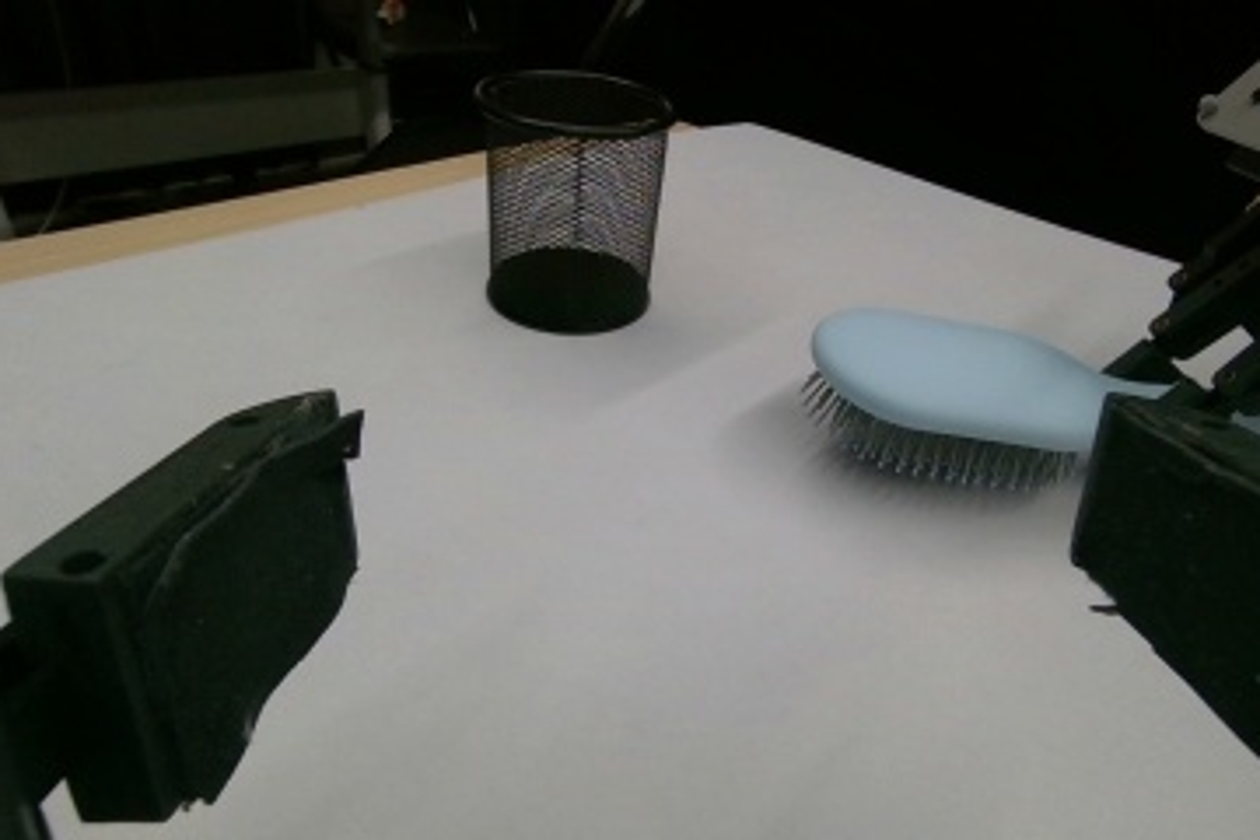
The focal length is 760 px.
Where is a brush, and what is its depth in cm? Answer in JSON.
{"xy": [957, 404], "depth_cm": 27.8}
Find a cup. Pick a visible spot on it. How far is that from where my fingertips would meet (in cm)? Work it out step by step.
Where the fingertips would meet: at (732, 433), depth ≈ 11.2 cm
Cup: at (568, 232), depth ≈ 33.2 cm
Ahead = object depth − fingertip depth = 33.2 − 11.2 = 22.0 cm
Right of the fingertips ≈ -5.2 cm
Down from the fingertips ≈ -8.4 cm
Total distance = √(ahead² + right² + down²) = √(22.0² + (-5.2)² + (-8.4)²) = 24.1 cm
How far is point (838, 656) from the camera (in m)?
0.231
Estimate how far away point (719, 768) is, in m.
0.197
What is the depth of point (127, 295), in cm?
34.8
